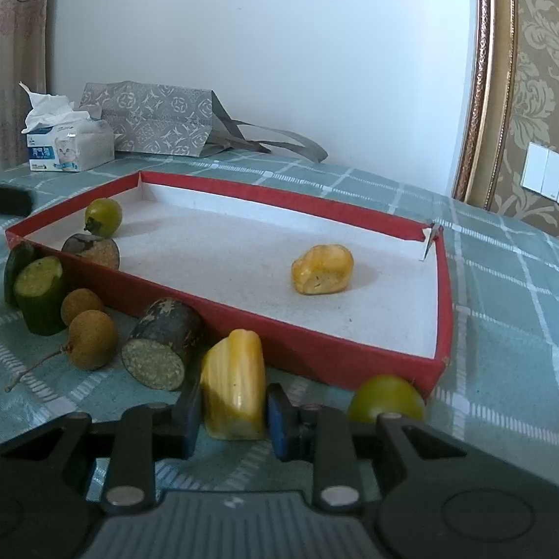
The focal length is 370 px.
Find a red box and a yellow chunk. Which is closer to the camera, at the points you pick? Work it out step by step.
Red box: at (386, 306), depth ~ 24.2 cm
Yellow chunk: at (233, 366), depth ~ 13.3 cm
Compare the depths: 13.3 < 24.2
Answer: yellow chunk
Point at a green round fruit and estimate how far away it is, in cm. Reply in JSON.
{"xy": [381, 394], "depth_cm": 14.1}
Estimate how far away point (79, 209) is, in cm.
32.3
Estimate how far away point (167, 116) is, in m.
0.559
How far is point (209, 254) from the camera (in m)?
0.294
